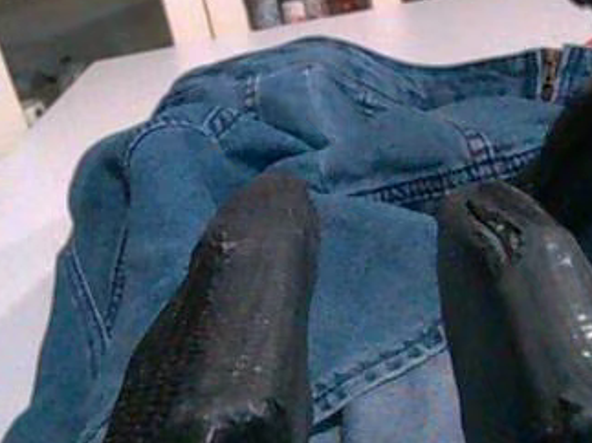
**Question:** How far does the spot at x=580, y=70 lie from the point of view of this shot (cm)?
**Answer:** 41.6 centimetres.

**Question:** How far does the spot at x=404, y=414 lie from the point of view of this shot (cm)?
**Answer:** 23.3 centimetres.

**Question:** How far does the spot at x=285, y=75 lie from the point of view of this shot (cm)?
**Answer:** 41.9 centimetres.

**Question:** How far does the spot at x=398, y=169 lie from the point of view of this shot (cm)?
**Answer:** 33.5 centimetres.

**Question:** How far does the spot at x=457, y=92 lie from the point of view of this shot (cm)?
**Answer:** 46.7 centimetres.

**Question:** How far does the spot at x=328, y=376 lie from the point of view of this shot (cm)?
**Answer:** 24.7 centimetres.

